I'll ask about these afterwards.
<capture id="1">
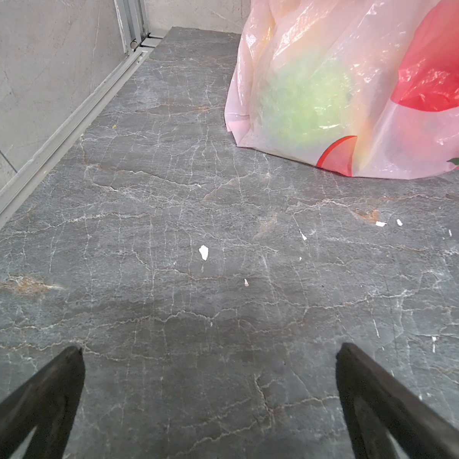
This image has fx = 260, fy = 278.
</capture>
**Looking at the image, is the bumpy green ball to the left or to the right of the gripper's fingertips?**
right

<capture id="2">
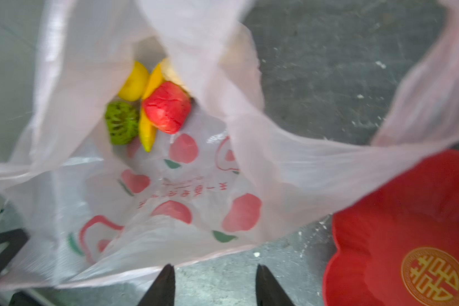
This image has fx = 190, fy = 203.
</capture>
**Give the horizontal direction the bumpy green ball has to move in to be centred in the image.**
right

